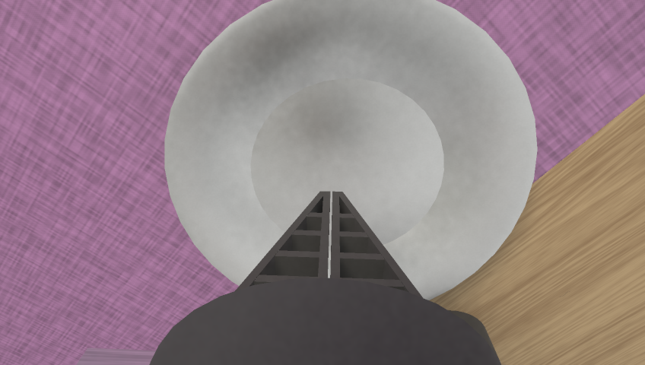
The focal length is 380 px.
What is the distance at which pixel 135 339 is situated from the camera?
0.805 feet

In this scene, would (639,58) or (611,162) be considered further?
(611,162)

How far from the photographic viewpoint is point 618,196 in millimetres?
187

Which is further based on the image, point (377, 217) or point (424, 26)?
point (377, 217)

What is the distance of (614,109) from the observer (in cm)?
16.7

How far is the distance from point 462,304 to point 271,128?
154mm

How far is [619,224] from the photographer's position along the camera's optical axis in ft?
0.641

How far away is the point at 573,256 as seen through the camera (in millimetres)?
206

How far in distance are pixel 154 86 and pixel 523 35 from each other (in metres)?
0.158

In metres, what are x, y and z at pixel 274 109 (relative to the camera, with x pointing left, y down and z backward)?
(0.021, -0.032, -0.166)

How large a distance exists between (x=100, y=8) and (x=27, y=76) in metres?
0.049

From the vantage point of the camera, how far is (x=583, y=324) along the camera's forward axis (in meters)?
0.230

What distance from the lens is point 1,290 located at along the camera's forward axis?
227 millimetres

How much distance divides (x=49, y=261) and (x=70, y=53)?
0.124 meters

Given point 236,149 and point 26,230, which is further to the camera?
point 26,230

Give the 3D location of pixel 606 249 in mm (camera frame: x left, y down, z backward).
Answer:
(-153, 36, -203)

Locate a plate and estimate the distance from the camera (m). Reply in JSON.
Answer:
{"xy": [355, 130], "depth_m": 0.170}

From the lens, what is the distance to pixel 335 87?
16.1cm
